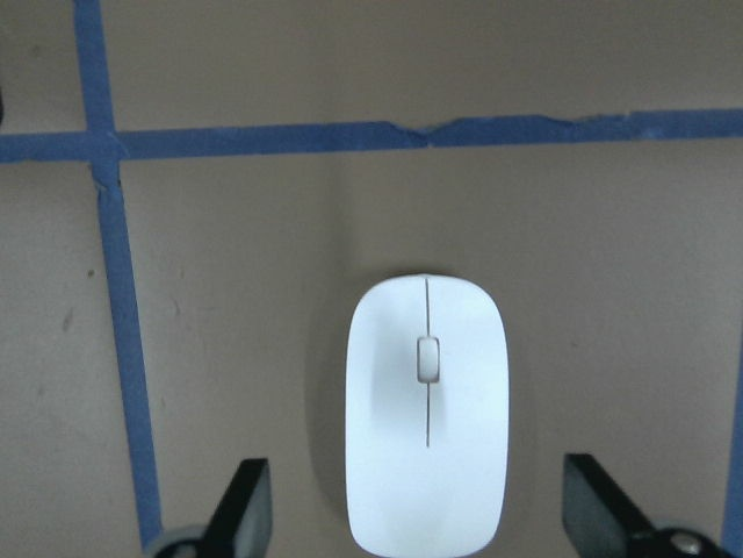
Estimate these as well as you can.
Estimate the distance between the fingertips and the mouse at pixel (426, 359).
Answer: ~44 mm
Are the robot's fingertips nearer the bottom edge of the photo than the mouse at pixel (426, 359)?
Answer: yes
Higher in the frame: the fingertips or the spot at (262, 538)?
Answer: the fingertips
